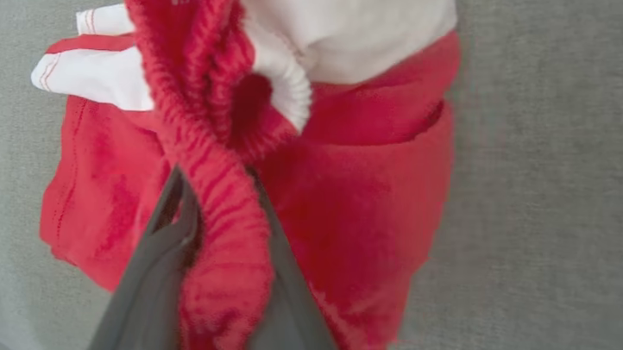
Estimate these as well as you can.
lens-to-point at 459,84 distance (centimetres):
14.4
the point at 218,91 distance from viewpoint (centimetres):
8.4
the point at 462,312 distance from viewpoint (centimetres):
14.9
camera-to-point at 612,238 distance (centimetres):
13.1
the point at 539,28 depth (from camera) (centimetres):
13.5
